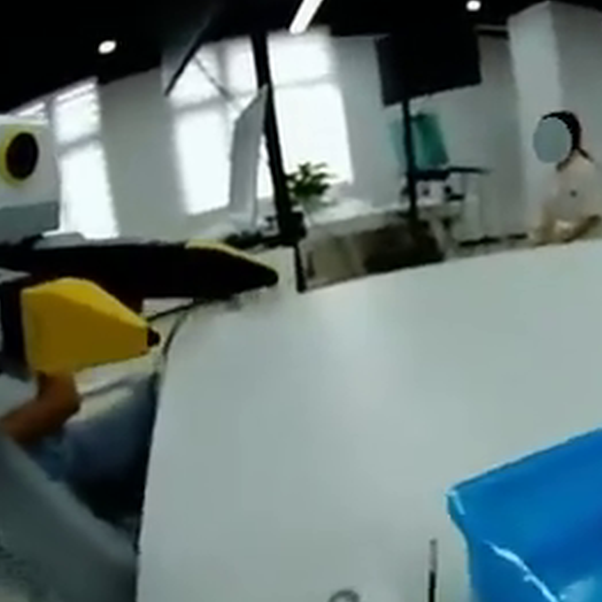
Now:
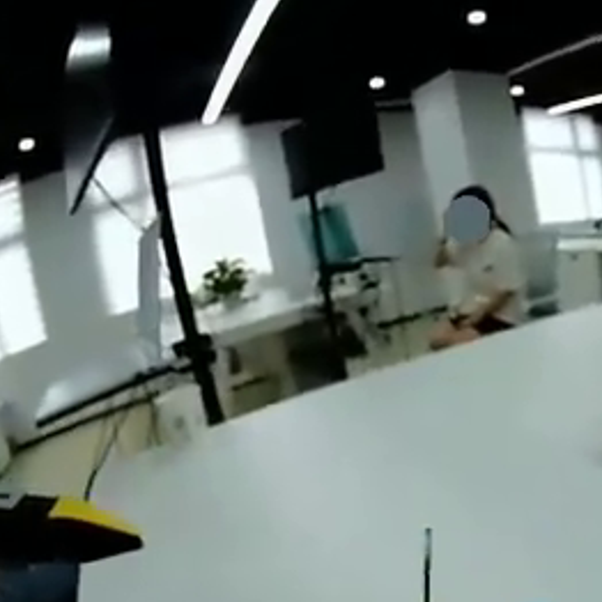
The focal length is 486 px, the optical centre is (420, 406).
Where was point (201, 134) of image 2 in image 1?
[288, 42]
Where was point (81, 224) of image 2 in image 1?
[163, 123]
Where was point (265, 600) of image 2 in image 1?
[358, 422]
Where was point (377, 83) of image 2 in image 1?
[474, 6]
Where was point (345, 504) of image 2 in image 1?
[442, 351]
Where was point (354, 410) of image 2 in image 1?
[446, 289]
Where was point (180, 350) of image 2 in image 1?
[272, 222]
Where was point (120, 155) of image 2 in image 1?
[204, 59]
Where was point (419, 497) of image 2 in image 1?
[516, 351]
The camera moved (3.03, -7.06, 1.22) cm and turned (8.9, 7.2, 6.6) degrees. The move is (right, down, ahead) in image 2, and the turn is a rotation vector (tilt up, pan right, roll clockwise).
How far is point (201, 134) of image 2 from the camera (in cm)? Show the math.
Same point in image 1: (288, 42)
Lens distortion: too large to triangulate
Estimated depth ≈ 351.7 cm
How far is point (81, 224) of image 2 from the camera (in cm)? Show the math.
Same point in image 1: (163, 123)
Lens distortion: too large to triangulate
Estimated depth ≈ 314.6 cm
